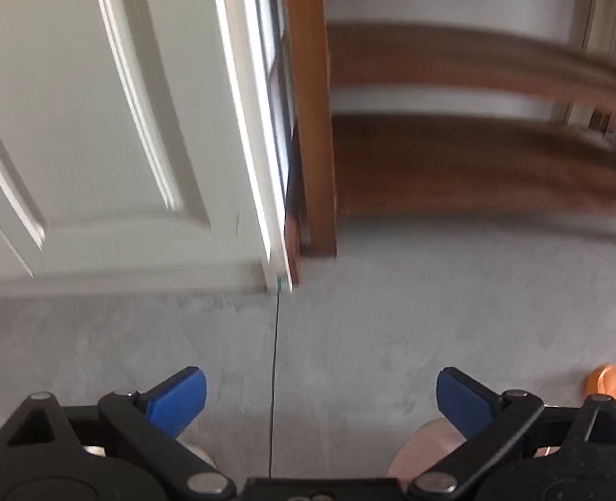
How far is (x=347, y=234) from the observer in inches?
25.04

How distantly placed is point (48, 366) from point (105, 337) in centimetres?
12.1

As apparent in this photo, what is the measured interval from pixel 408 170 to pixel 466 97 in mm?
272

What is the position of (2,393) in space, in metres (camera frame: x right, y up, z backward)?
(-0.522, -0.225, -0.475)

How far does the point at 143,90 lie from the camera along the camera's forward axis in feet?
1.083

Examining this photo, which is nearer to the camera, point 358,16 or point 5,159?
point 5,159

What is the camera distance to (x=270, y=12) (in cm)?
37.1

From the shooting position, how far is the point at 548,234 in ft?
1.969

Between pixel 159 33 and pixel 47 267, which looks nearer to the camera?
pixel 159 33

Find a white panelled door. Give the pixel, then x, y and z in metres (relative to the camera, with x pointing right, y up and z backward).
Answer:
(69, 106), at (-0.248, 0.154, -0.331)

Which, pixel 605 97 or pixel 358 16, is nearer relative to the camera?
pixel 605 97

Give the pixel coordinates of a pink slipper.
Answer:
[427,445]

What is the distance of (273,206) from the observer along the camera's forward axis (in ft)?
1.531

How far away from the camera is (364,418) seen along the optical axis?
426 mm

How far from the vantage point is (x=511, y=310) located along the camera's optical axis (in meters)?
0.506

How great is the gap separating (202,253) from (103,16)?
31.6 cm

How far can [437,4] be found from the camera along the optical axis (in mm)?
565

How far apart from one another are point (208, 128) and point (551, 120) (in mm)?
732

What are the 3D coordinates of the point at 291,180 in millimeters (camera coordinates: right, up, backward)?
(-24, 100, -557)

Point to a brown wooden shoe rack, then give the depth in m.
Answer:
(486, 153), 0.607 m
